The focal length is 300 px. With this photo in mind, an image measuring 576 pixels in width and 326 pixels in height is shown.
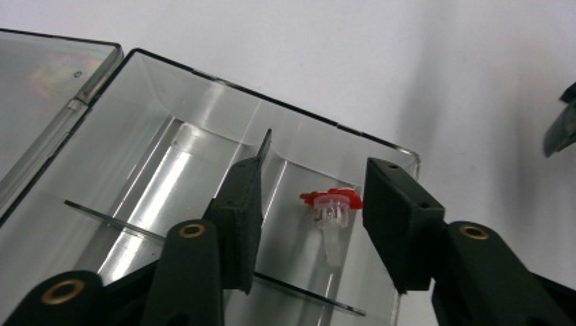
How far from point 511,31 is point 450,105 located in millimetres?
106

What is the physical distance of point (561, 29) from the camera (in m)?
0.244

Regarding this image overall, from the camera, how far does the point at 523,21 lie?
24.0 centimetres

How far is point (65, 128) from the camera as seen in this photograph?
4.14 inches

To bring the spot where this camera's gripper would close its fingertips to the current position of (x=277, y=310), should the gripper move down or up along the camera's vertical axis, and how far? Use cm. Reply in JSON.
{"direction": "down", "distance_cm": 5.7}

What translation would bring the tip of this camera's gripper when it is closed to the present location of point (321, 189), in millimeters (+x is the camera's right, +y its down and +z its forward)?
(8, 6, 41)

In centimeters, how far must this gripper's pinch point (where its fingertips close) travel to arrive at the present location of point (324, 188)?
4.3

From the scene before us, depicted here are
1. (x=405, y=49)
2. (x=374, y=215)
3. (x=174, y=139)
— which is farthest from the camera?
(x=405, y=49)

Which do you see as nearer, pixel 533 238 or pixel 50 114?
pixel 50 114

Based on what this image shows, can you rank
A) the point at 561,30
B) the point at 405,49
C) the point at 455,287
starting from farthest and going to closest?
1. the point at 561,30
2. the point at 405,49
3. the point at 455,287

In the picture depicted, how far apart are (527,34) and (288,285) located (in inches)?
10.57

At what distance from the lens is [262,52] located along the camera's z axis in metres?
0.185

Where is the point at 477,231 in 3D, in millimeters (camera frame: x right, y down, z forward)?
(44, 16, 68)

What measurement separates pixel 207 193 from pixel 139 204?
0.031 metres

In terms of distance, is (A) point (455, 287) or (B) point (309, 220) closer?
(A) point (455, 287)

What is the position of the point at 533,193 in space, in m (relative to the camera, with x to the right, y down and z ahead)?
(0.147, 0.018, 0.176)

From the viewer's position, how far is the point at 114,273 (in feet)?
0.406

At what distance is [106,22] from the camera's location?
0.175 m

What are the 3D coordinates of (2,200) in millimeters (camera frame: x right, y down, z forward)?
(-89, 12, 92)

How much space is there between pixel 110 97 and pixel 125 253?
0.066 meters

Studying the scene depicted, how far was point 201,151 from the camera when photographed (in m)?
0.152

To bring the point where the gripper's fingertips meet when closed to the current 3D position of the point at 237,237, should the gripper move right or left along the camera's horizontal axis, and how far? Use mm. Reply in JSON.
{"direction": "left", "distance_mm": 22}

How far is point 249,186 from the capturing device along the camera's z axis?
0.084 meters

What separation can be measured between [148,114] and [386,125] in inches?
5.22

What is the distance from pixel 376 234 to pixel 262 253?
0.063 meters

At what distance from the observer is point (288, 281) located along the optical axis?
0.134m
